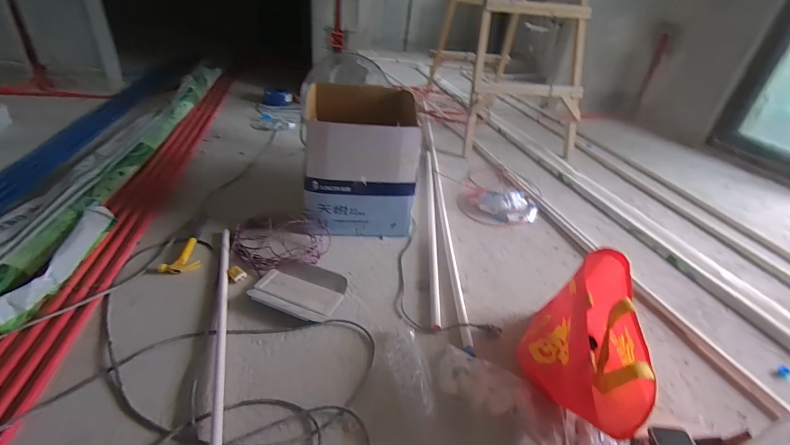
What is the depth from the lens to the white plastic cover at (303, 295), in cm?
101.5
